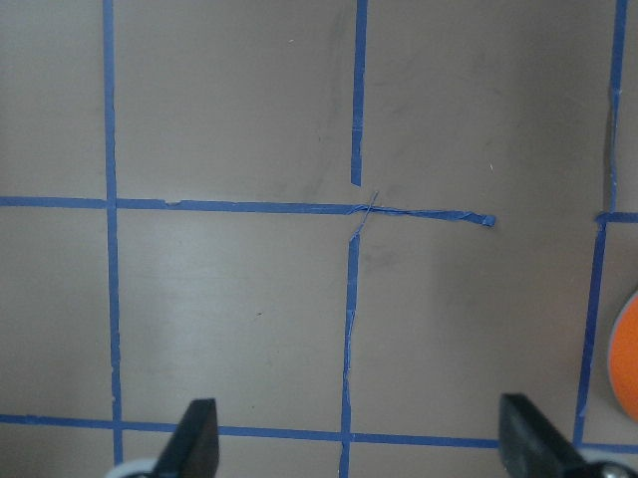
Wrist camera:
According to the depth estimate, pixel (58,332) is 487mm from the camera.
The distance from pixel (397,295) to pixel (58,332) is 357mm.
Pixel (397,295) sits 463mm from the camera.
